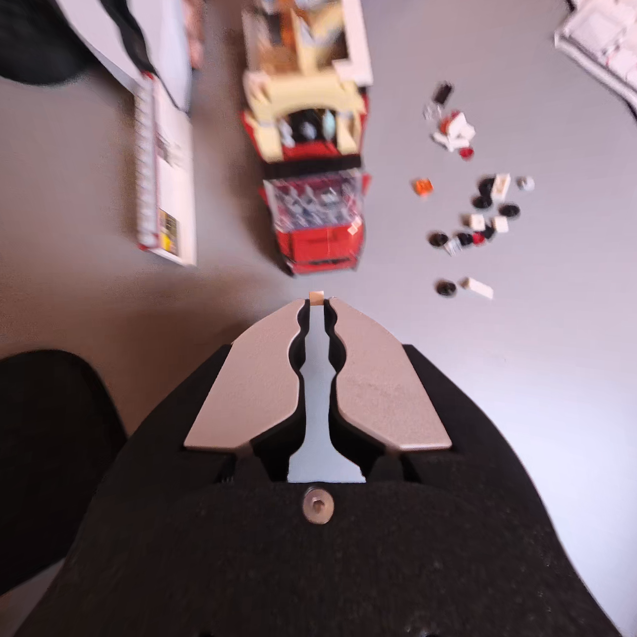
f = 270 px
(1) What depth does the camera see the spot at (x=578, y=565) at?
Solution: ~16.0 centimeters.
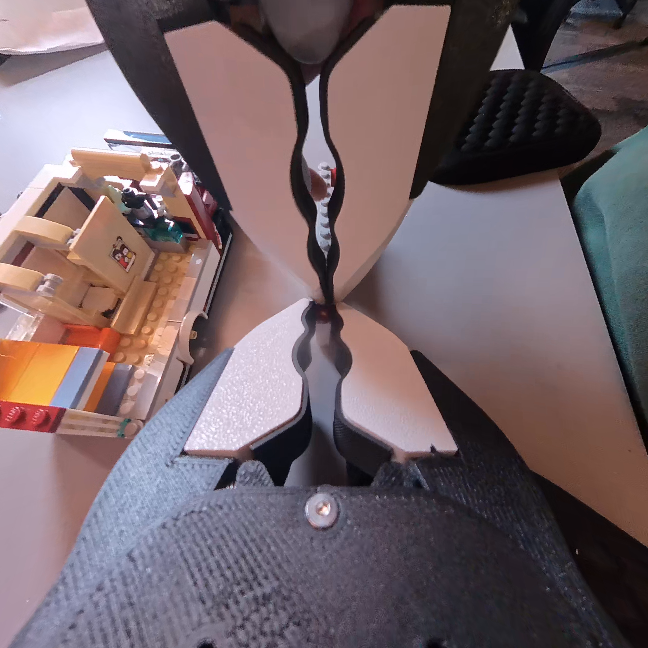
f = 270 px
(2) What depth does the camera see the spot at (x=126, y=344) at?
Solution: ~14.0 centimeters.
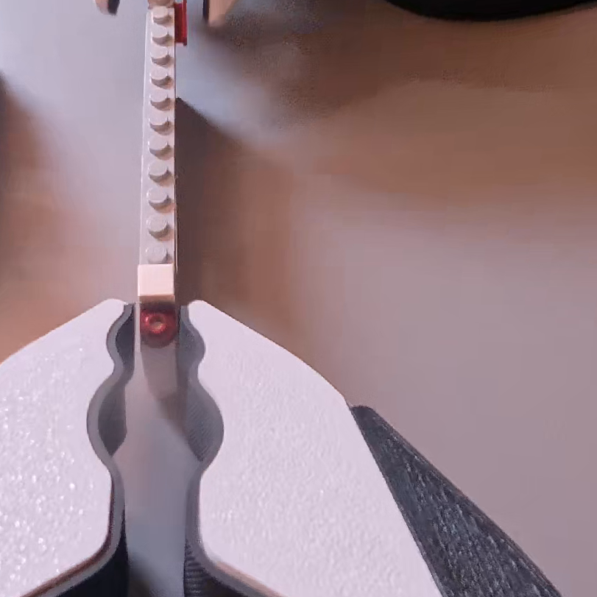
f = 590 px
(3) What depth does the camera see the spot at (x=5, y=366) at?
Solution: ~9.4 centimeters.
